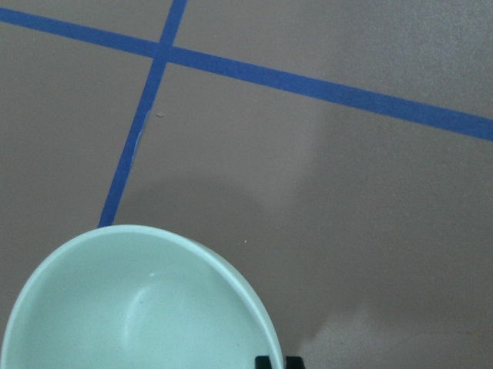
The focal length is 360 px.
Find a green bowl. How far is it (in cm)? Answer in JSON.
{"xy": [139, 307], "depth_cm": 19.9}
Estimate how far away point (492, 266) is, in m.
0.16
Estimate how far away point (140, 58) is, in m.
0.22
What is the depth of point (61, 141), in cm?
23.5
